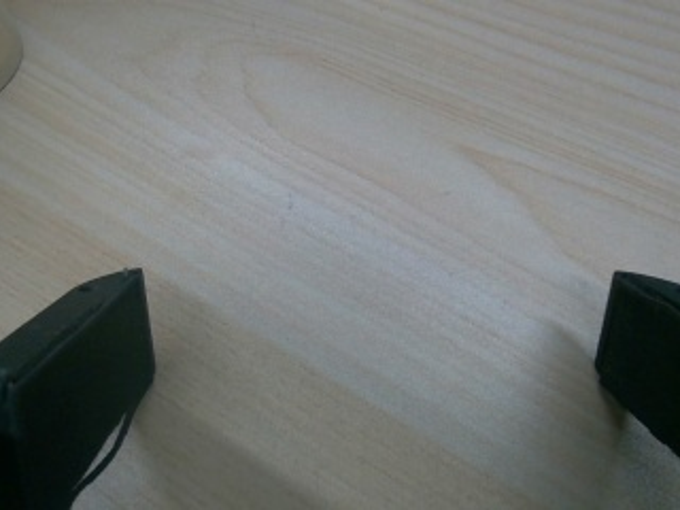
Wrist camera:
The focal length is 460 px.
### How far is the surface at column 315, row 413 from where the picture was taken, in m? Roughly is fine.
0.12 m

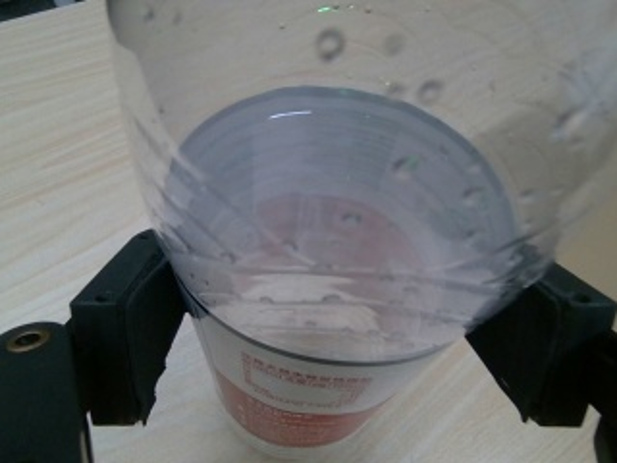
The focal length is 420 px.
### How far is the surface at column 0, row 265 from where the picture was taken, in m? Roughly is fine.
0.20 m

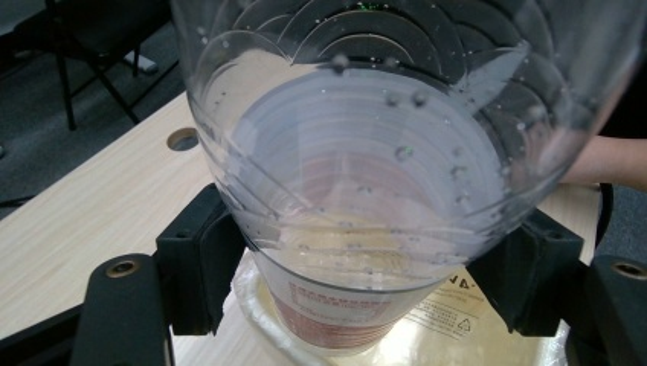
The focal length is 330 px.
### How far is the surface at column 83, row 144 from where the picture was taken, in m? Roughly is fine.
1.33 m

